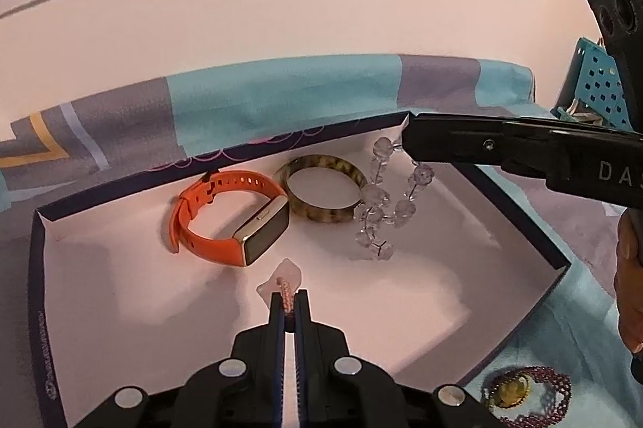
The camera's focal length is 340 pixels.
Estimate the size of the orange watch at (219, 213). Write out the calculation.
True size ≈ 6.6 cm
Endpoints: (177, 203), (285, 229)
Size in pixels = √((285 − 177)² + (229 − 203)²) = 111 px
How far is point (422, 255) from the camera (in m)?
0.201
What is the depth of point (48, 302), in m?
0.141
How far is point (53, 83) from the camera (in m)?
0.210
